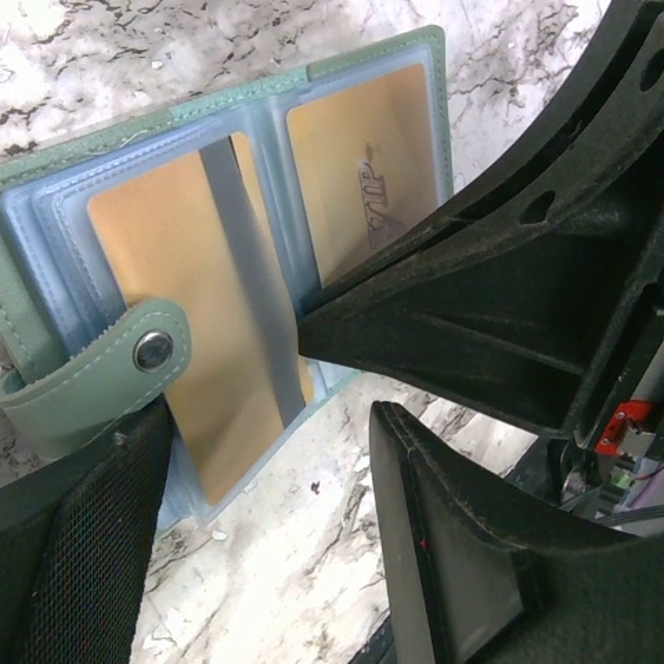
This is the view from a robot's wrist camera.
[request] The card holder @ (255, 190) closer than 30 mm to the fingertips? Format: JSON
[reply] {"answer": false}
